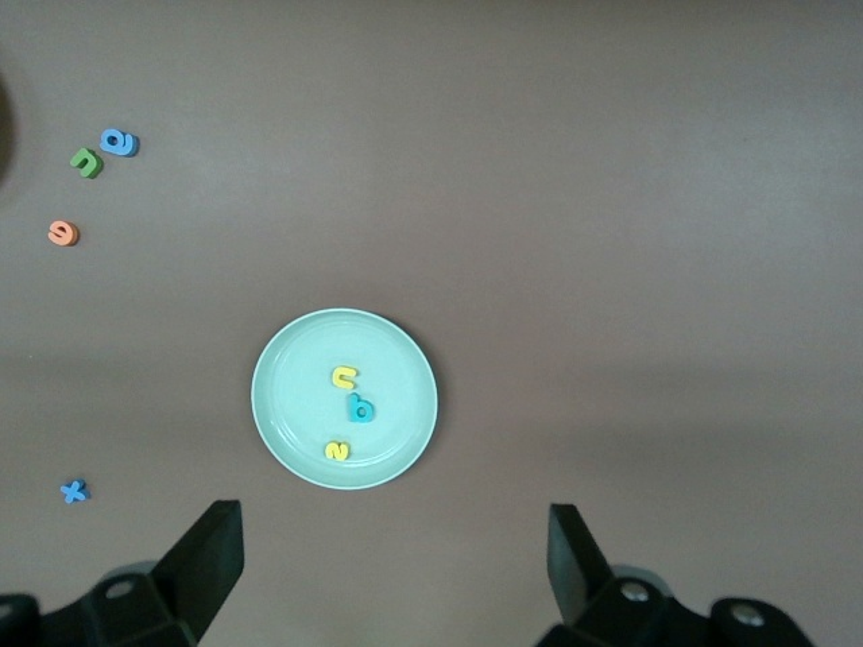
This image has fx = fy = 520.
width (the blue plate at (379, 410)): 0.196 m
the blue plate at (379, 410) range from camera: 0.573 m
